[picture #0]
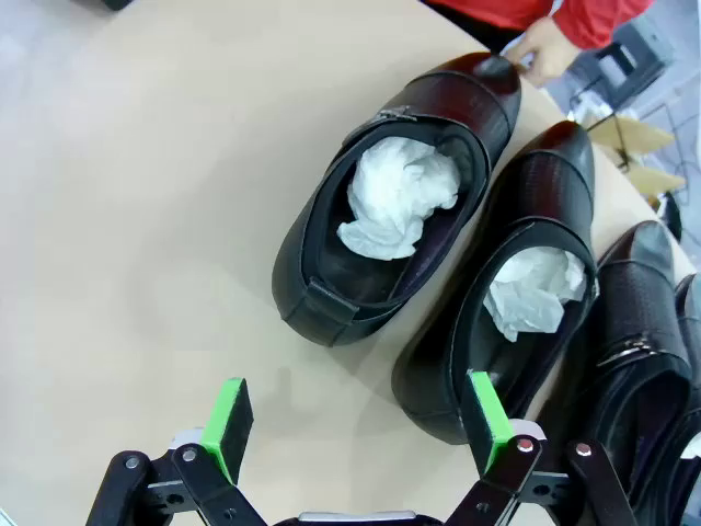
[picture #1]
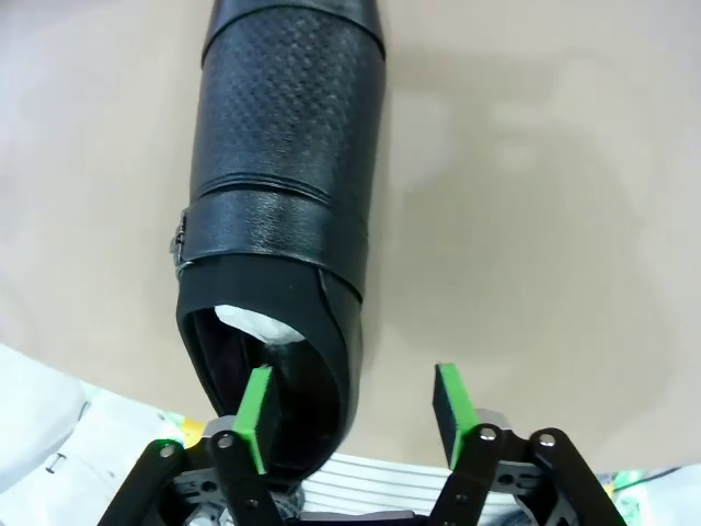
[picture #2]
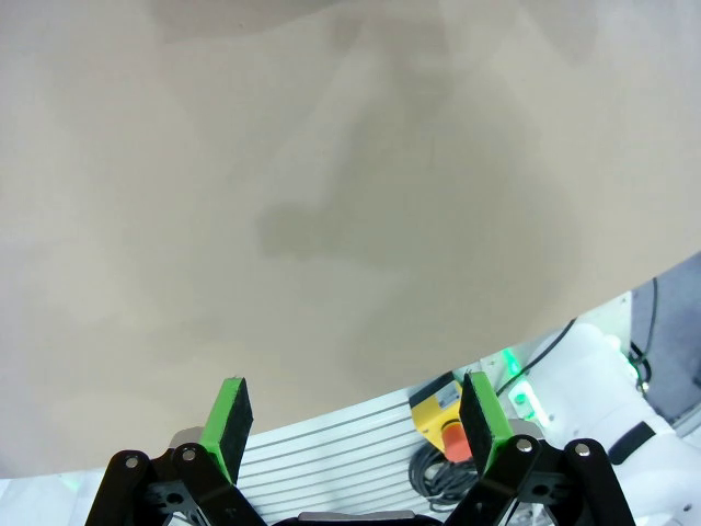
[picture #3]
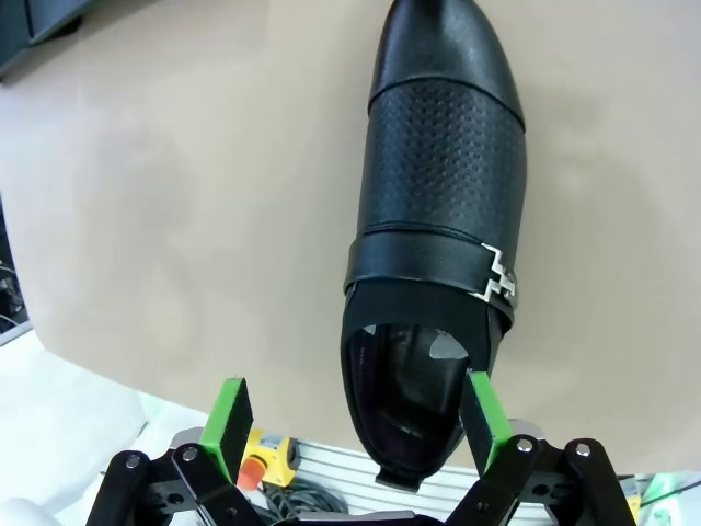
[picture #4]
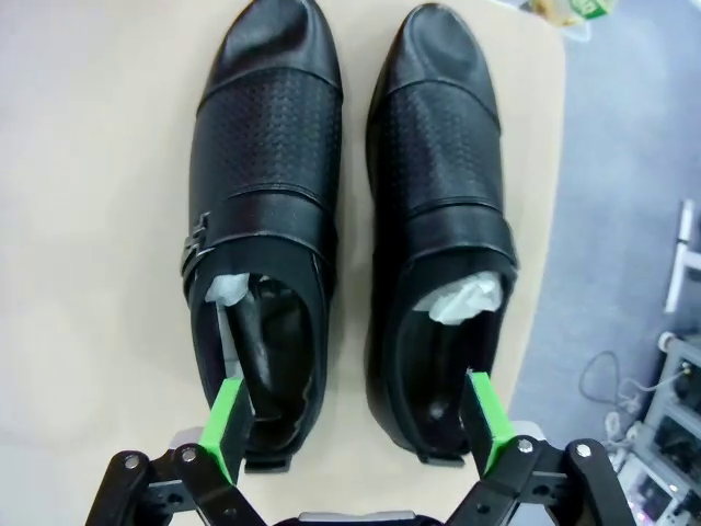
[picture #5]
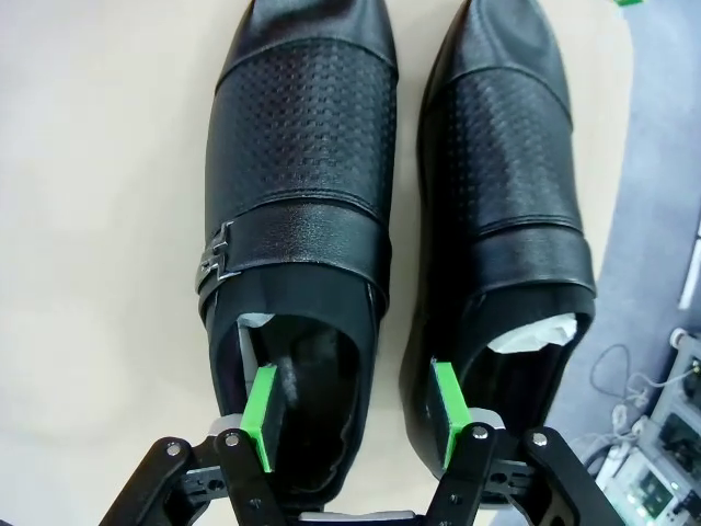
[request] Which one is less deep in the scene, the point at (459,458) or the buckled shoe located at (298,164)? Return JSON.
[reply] {"estimate": "point at (459,458)"}
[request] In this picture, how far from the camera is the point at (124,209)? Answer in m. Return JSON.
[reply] {"estimate_m": 0.199}
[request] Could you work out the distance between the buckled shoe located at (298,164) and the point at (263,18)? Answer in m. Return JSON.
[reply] {"estimate_m": 0.081}
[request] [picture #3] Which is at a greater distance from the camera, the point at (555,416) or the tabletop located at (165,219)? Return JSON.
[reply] {"estimate": "tabletop located at (165,219)"}
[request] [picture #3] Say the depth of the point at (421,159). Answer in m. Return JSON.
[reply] {"estimate_m": 0.171}
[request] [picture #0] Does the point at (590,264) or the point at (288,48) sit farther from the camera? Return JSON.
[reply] {"estimate": "point at (288,48)"}
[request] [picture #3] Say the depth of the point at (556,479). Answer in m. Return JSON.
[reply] {"estimate_m": 0.084}
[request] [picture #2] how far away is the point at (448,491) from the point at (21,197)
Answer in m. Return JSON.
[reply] {"estimate_m": 0.667}
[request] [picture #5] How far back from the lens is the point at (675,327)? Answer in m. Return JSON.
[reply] {"estimate_m": 1.424}
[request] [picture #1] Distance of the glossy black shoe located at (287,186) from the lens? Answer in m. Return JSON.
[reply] {"estimate_m": 0.125}
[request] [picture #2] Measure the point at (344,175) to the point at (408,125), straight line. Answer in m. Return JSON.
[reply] {"estimate_m": 0.052}
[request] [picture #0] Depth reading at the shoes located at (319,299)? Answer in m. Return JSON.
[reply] {"estimate_m": 0.180}
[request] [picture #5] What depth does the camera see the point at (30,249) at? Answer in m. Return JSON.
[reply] {"estimate_m": 0.198}
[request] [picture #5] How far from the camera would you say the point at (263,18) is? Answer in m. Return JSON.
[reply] {"estimate_m": 0.152}
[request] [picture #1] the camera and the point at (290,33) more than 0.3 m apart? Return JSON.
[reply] {"estimate": false}
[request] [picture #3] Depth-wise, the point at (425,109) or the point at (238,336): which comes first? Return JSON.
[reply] {"estimate": "point at (425,109)"}
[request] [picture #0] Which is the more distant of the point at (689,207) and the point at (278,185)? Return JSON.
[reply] {"estimate": "point at (689,207)"}
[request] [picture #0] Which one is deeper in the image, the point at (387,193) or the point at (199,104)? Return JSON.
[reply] {"estimate": "point at (199,104)"}
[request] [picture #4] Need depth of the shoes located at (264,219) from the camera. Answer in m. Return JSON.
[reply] {"estimate_m": 0.161}
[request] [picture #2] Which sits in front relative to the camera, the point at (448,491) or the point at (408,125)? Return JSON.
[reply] {"estimate": "point at (408,125)"}
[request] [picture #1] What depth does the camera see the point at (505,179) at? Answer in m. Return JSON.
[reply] {"estimate_m": 0.181}
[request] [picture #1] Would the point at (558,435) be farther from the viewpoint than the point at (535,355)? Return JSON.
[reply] {"estimate": false}
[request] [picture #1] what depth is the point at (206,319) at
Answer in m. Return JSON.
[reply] {"estimate_m": 0.148}
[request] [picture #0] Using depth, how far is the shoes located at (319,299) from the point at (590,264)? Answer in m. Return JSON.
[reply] {"estimate_m": 0.149}
